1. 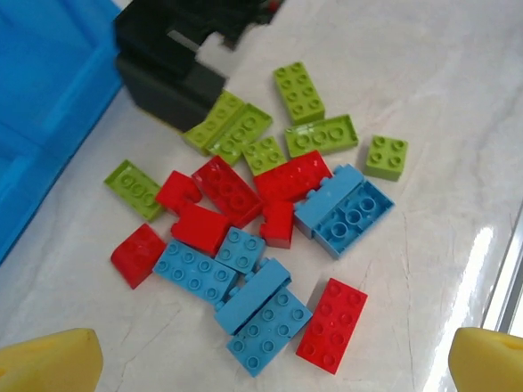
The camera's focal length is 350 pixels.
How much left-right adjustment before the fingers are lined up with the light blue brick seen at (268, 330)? Left 0.3 cm
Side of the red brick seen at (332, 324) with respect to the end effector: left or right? Right
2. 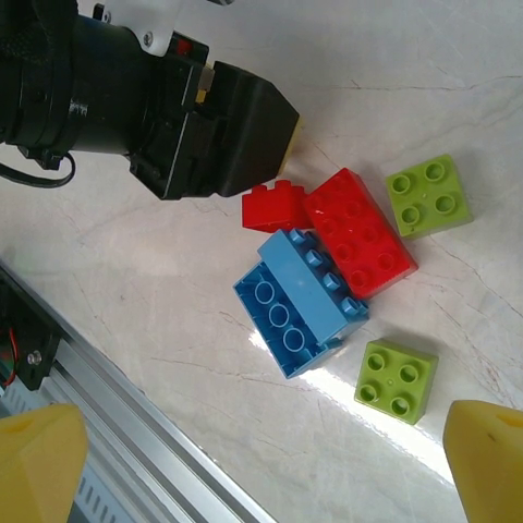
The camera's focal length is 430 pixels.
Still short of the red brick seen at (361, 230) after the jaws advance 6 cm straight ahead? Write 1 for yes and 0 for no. 1
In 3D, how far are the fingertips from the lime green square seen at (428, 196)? Around 15.1 cm
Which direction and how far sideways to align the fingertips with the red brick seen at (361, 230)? Right 5.1 cm
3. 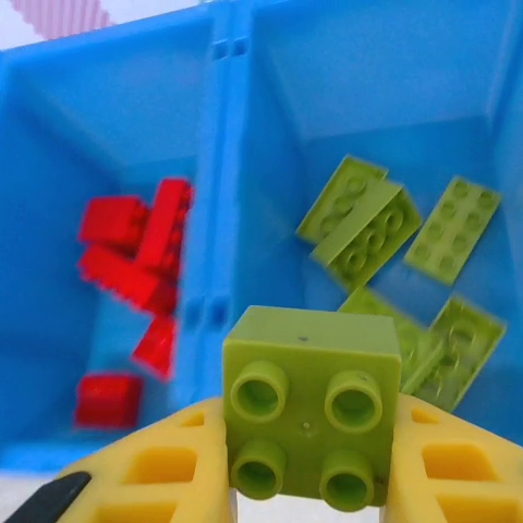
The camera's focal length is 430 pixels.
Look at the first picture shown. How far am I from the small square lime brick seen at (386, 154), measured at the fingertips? Around 24.9 cm
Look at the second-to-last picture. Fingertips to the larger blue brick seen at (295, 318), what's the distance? Around 14.8 cm
